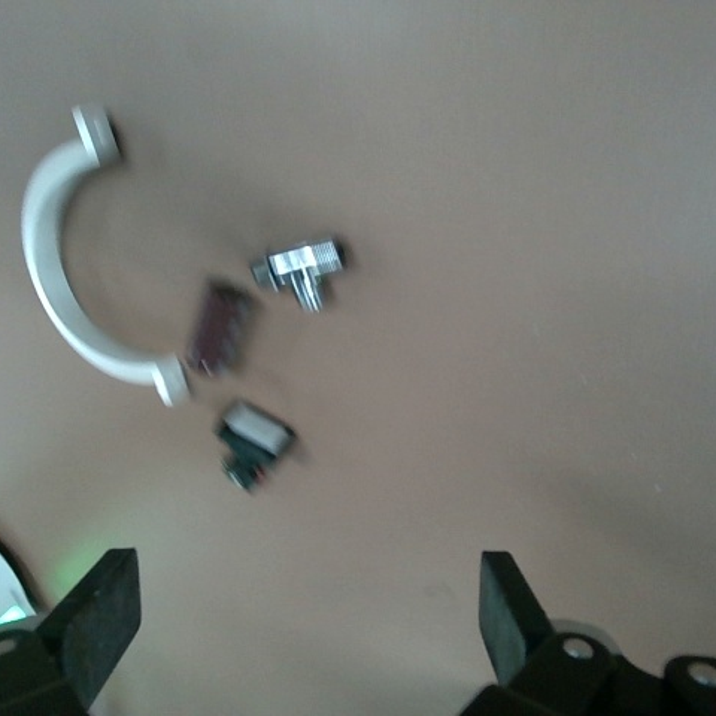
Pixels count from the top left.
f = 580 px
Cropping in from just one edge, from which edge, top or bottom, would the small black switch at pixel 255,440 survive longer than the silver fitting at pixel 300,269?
top
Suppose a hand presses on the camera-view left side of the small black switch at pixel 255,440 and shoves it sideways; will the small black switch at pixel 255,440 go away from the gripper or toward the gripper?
toward the gripper
